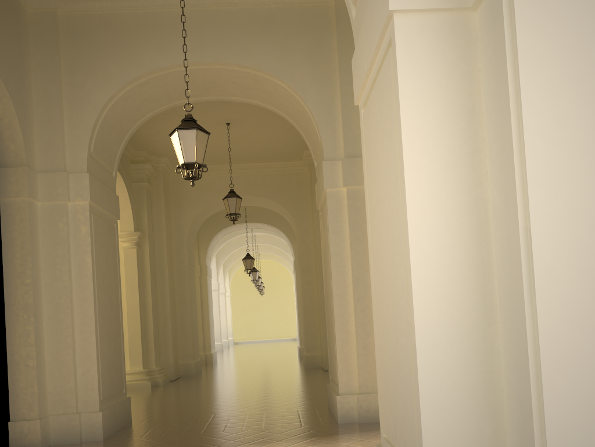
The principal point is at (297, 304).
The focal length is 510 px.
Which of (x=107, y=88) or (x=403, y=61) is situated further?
(x=107, y=88)

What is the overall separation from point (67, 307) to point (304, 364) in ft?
33.1

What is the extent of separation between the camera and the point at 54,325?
7.49 metres

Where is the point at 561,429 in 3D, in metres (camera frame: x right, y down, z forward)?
(1.49, 0.71, 2.89)

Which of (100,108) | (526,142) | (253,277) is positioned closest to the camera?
(526,142)

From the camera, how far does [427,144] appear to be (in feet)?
10.9

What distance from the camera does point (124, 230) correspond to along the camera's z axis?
548 inches

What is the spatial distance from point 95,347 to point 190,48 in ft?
15.7

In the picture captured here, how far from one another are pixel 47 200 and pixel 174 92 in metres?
2.85

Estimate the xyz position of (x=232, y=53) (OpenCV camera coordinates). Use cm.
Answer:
(-100, -385, 782)

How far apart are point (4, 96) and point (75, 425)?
465 centimetres

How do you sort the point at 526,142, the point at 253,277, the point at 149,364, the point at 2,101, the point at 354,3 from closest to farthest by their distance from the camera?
the point at 526,142
the point at 354,3
the point at 2,101
the point at 149,364
the point at 253,277

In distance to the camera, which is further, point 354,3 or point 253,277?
point 253,277

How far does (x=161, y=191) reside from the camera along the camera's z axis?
1520 centimetres

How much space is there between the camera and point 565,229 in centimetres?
292

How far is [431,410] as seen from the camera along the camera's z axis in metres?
3.26

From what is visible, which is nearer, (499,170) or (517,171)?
(517,171)

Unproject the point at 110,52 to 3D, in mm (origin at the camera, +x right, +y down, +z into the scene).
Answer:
(-2843, -3830, 7743)

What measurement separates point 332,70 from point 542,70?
18.1 ft

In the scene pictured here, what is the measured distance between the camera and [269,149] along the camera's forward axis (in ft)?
48.8

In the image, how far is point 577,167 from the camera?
2.93 m

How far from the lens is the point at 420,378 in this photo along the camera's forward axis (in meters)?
3.26

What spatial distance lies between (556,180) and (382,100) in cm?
147
